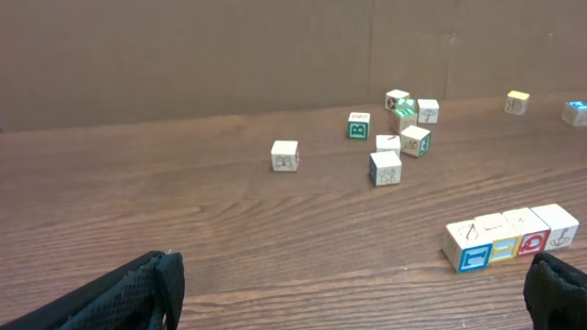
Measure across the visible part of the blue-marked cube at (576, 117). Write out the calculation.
Actual size ≈ 3.9 cm
Opposite edges: (573, 126), (582, 102)
Size in the image = sqrt((582 - 573)^2 + (126 - 102)^2) = 26 px
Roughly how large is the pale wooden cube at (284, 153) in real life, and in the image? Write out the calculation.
Actual size ≈ 3.8 cm
Opposite edges: (284, 141), (284, 170)
Size in the image = 170 - 141 = 29 px
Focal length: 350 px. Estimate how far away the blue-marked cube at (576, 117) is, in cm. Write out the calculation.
Depth = focal length * actual size / size in the image = 350 * 3.9 / 26 = 52.5 cm
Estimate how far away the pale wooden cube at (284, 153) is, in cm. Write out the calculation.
Depth = focal length * actual size / size in the image = 350 * 3.8 / 29 = 45.9 cm
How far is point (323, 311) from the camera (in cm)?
27.4
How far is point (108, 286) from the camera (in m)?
0.07
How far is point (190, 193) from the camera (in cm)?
41.0
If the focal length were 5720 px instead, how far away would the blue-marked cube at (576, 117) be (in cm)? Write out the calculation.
Depth = focal length * actual size / size in the image = 5720 * 3.9 / 26 = 858.0 cm
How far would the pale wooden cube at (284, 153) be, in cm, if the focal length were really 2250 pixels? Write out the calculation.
Depth = focal length * actual size / size in the image = 2250 * 3.8 / 29 = 294.8 cm
